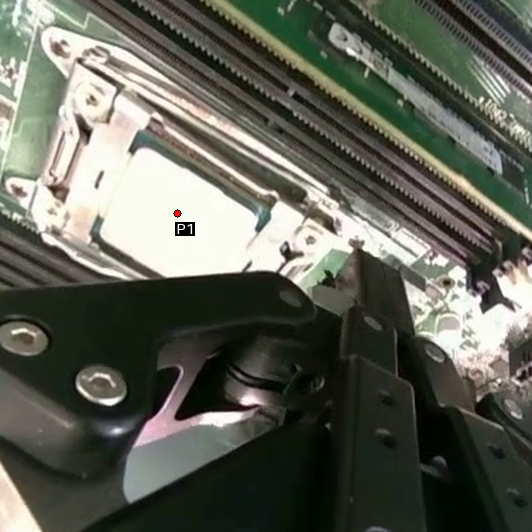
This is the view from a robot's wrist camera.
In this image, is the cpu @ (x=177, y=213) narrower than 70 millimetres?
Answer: Yes.
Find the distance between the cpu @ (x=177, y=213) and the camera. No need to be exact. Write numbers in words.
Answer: One hundred sixty-four millimetres.
